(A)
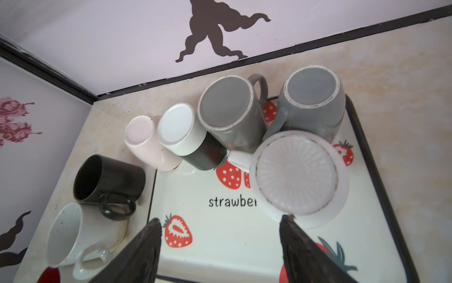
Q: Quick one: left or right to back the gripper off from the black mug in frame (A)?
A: right
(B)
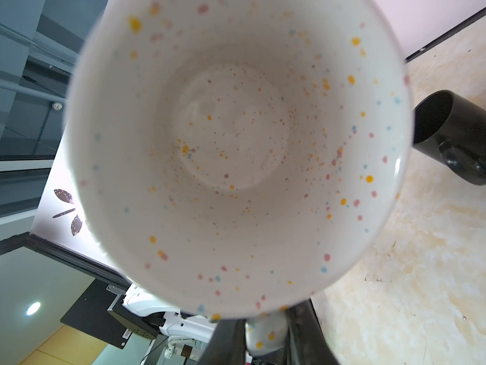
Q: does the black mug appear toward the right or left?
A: right
